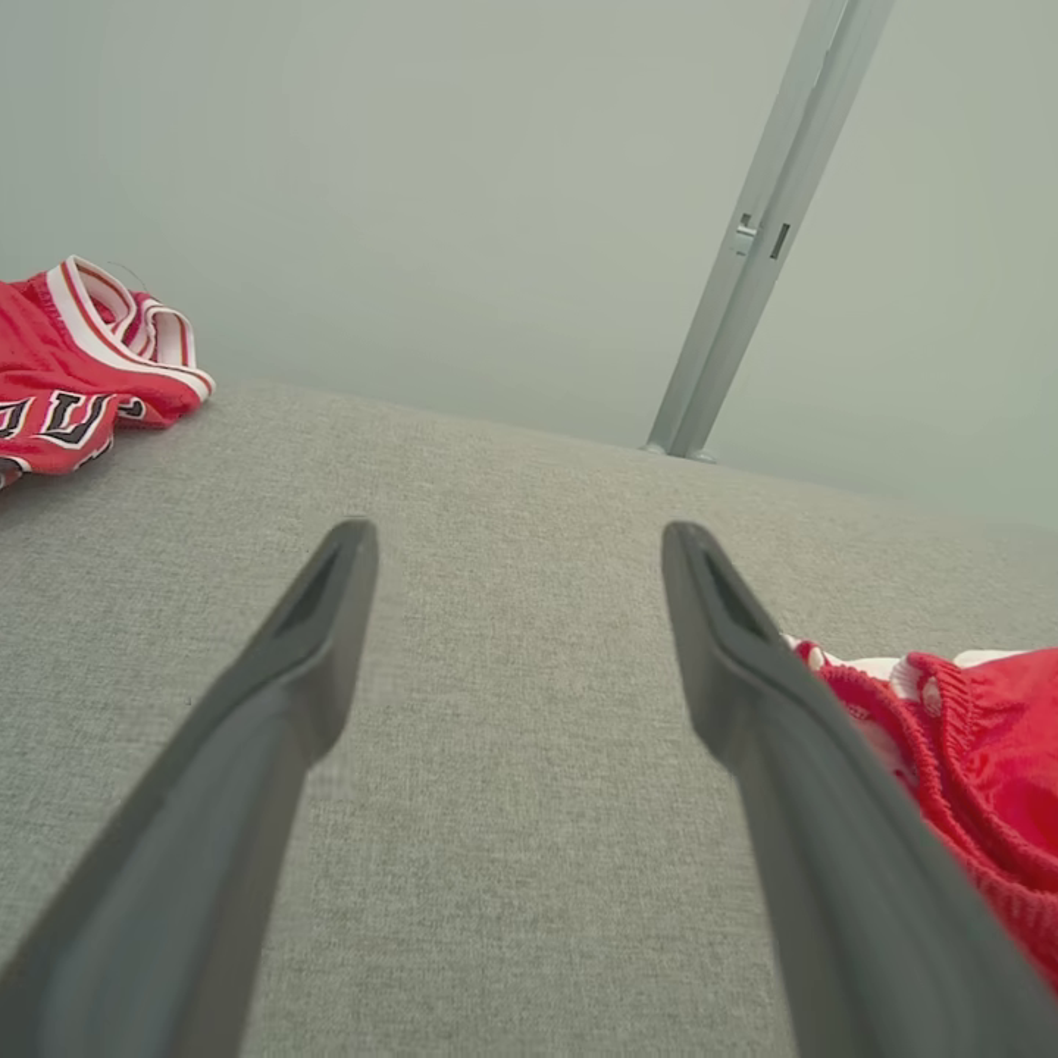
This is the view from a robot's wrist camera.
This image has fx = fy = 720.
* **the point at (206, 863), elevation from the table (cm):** 13.9
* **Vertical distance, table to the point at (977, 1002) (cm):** 15.5
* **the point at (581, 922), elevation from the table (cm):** 0.0
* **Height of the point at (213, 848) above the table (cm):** 13.9
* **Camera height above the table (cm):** 20.3
